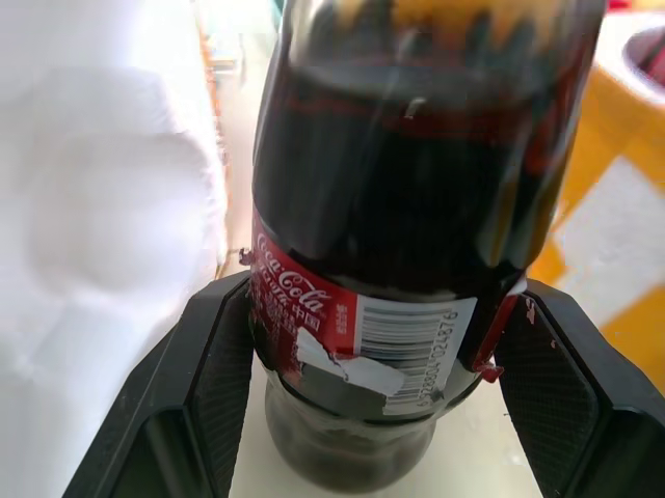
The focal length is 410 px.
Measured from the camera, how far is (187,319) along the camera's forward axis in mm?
70

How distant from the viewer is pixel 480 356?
0.246ft

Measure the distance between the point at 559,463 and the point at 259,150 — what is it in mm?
71

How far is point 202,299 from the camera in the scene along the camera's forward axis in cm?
7.6

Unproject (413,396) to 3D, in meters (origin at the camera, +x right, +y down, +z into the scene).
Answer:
(0.014, 0.026, 0.073)

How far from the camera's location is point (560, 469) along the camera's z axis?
66 millimetres

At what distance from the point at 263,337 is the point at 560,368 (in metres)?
0.051

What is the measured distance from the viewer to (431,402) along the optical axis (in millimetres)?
76

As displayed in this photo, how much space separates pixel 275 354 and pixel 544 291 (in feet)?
0.172

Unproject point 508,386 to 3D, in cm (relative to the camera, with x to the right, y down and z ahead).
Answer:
(3.5, 2.7, 8.1)

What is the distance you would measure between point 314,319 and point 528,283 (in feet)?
0.145

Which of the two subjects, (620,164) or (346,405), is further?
(620,164)

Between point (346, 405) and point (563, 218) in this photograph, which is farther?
point (563, 218)

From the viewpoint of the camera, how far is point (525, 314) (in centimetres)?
7.6

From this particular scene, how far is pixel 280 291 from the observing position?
0.223 feet

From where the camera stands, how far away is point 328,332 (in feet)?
0.217

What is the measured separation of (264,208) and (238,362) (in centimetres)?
3.0

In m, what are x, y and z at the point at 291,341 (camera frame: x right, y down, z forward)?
(-0.007, 0.016, 0.071)

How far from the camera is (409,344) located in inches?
2.58
